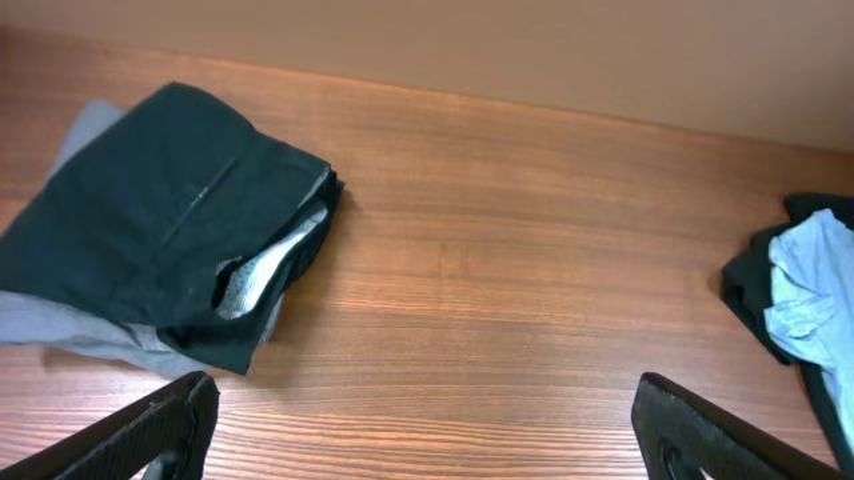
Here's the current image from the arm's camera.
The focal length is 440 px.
### Exercise: find the lateral displacement from the fingertips to the dark fabric @ (116, 242). (in millimetres)
Left by 294 mm.

### Along the gripper's pointing direction, how far is the fingertip plane from the dark fabric @ (116, 242), in millimetres?
292 mm.

